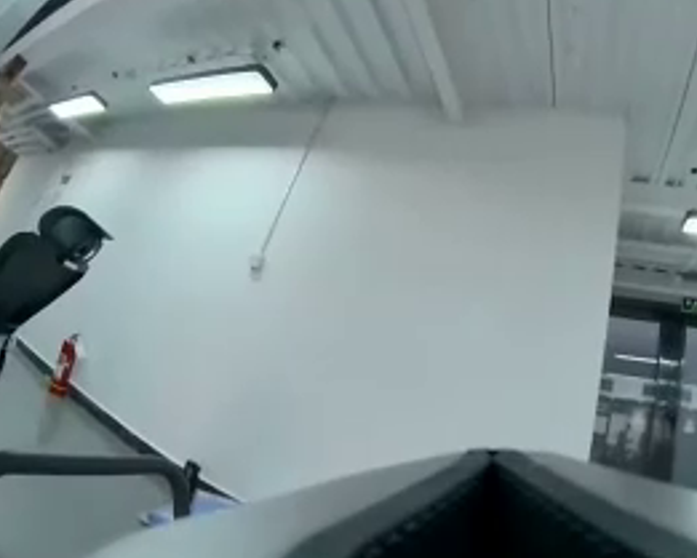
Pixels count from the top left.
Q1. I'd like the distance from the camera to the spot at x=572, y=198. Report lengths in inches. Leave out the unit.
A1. 67.3

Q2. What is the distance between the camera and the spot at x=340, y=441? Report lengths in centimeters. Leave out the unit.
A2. 184.4

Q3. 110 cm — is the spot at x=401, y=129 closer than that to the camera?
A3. no

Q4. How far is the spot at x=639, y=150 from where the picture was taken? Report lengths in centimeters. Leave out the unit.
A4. 191.0

